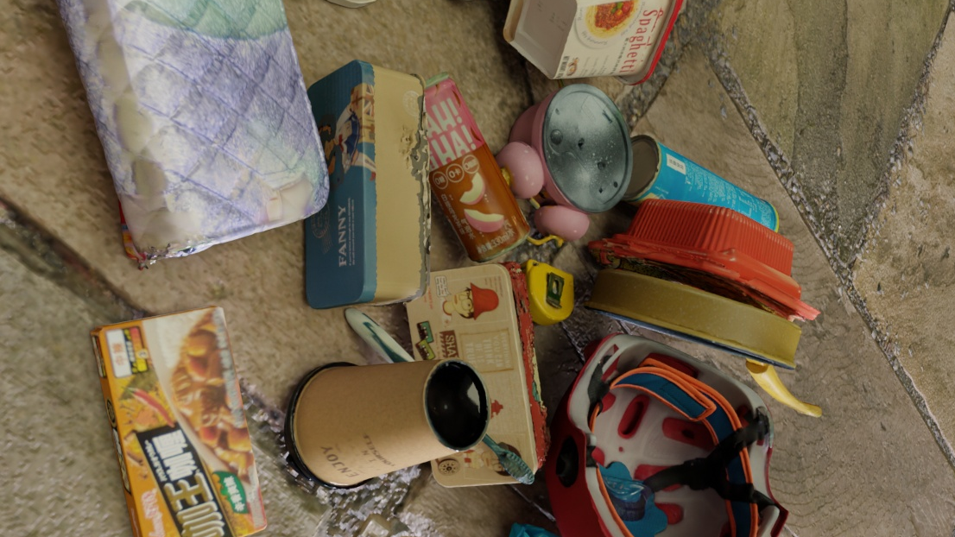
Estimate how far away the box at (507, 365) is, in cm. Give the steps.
Edge pixels: (463, 267), (494, 485)
True size parallel to the image plane ≈ 17.5 cm
Size in the image = sqrt((494 - 463)^2 + (485 - 267)^2) = 220 px
Focal length ≈ 790 px
Depth = focal length * true size / size in the image = 790 * 17.5 / 220 = 62.8 cm
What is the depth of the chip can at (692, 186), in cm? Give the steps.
Edge pixels: (627, 186), (777, 215)
True size parallel to the image plane ≈ 16.3 cm
Size in the image = sqrt((777 - 627)^2 + (215 - 186)^2) = 153 px
Depth = focal length * true size / size in the image = 790 * 16.3 / 153 = 84.2 cm
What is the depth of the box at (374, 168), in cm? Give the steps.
Edge pixels: (358, 59), (356, 305)
True size parallel to the image plane ≈ 17.7 cm
Size in the image = sqrt((358 - 356)^2 + (305 - 59)^2) = 246 px
Depth = focal length * true size / size in the image = 790 * 17.7 / 246 = 56.8 cm
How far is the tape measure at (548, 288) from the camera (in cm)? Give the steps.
Edge pixels: (544, 263), (544, 325)
True size parallel to the image plane ≈ 5.7 cm
Size in the image = 325 - 263 = 62 px
Depth = focal length * true size / size in the image = 790 * 5.7 / 62 = 72.6 cm
